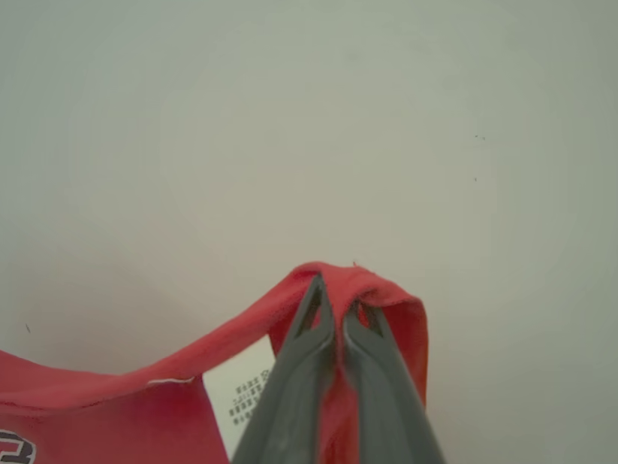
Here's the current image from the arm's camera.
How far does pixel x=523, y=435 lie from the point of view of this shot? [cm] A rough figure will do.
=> around 28 cm
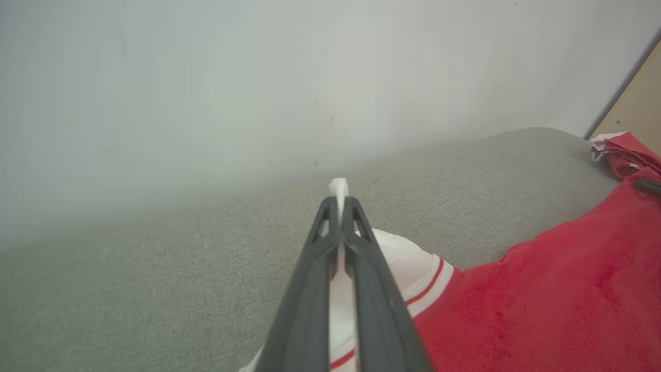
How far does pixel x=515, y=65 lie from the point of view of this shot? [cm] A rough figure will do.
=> around 54 cm
